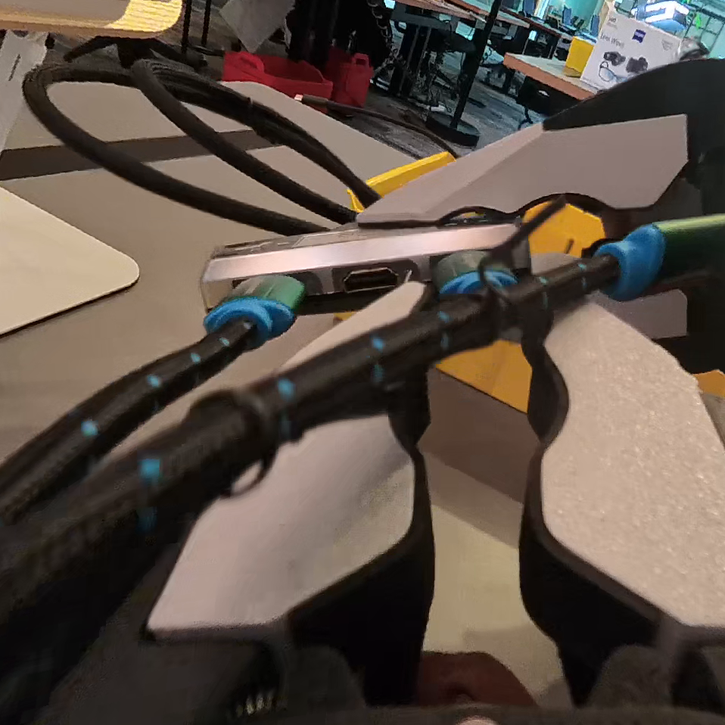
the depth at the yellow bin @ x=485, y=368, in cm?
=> 42.9 centimetres
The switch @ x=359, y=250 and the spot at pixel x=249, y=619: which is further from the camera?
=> The switch @ x=359, y=250
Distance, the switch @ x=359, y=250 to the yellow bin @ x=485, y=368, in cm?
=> 29.1 centimetres
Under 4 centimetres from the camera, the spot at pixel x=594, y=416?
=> No
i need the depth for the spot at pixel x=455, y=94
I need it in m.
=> 4.776 metres
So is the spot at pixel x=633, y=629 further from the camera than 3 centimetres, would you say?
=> Yes
